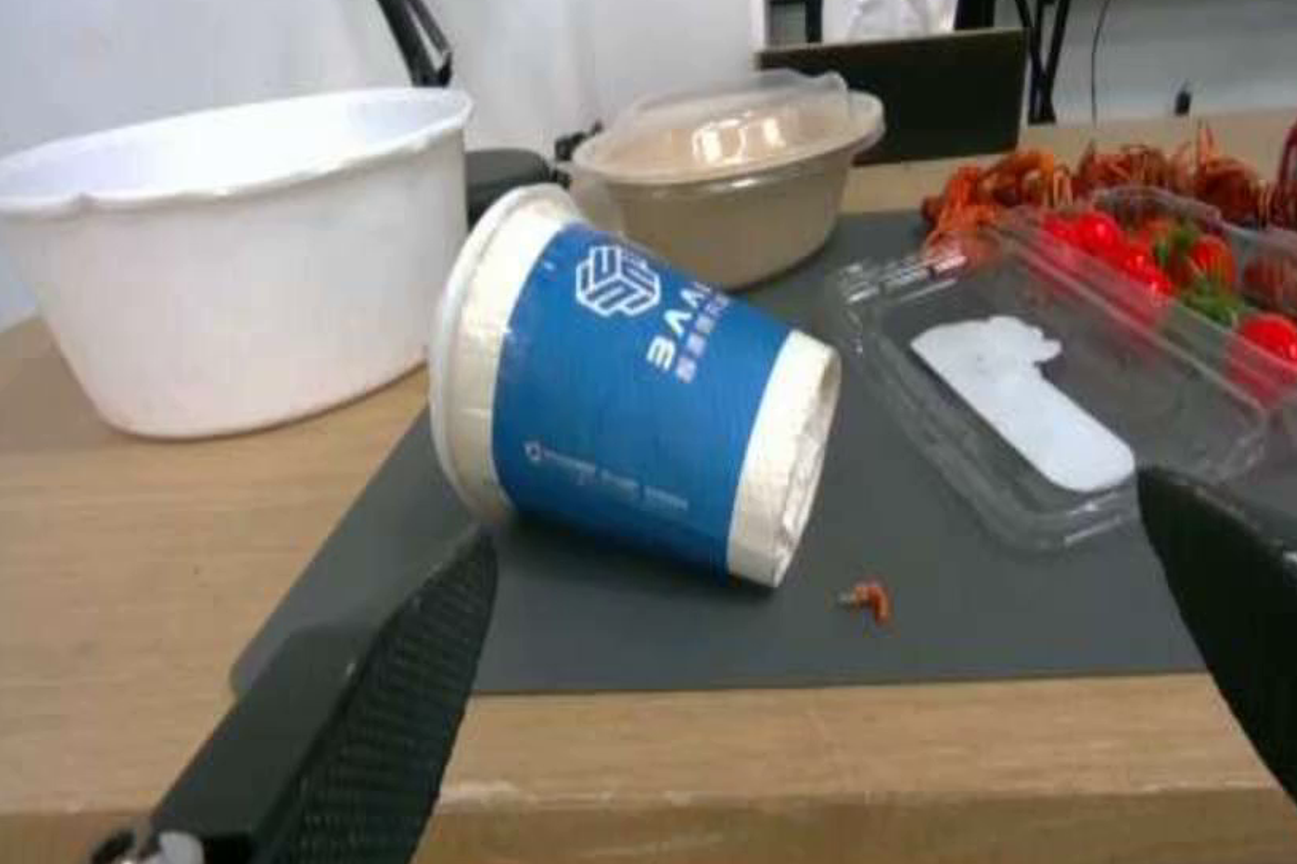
**Question:** In the real world, how long is the blue-and-white paper cup located at <618, 401>? Tell me briefly.
**Answer:** Somewhere around 13.1 cm.

**Question:** Given the blue-and-white paper cup located at <618, 401> and the beige shallow bowl located at <724, 179>, return the one closer to the camera. Tell me briefly.
**Answer:** The blue-and-white paper cup sits closer.

